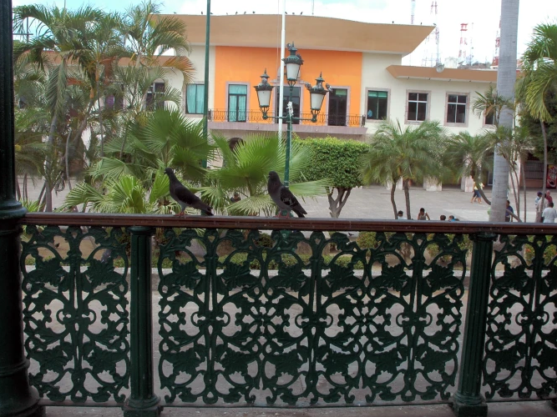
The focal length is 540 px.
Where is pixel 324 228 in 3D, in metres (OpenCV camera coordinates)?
(0.25, 0.11, 2.95)

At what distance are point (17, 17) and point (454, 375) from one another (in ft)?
41.1

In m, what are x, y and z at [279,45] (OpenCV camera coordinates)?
(0.04, -8.44, 27.86)

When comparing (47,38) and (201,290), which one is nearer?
(201,290)

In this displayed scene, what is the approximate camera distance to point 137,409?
2.89 metres

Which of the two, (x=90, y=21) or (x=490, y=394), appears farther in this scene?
(x=90, y=21)

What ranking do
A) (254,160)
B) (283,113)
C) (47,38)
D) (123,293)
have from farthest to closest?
(283,113) → (47,38) → (254,160) → (123,293)

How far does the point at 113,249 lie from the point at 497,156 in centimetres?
1071

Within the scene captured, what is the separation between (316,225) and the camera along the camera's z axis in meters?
2.93

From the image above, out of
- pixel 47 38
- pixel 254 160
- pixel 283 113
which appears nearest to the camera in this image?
pixel 254 160

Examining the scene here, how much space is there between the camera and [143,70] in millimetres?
12625

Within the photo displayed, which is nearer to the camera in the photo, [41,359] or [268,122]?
[41,359]

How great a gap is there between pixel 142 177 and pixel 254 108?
2144cm

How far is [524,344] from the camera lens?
10.4ft

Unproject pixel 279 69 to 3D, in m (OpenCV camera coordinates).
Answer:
(0.04, -7.20, 27.89)

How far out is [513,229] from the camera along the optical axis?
9.95 ft

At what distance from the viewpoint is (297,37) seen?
2793cm

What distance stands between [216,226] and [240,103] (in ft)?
90.5

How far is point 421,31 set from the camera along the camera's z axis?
2777cm

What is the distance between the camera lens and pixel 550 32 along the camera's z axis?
32.9 ft

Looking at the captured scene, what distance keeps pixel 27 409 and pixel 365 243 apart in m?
7.82

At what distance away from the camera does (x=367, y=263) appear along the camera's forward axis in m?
3.06

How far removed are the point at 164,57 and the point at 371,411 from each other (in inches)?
1013
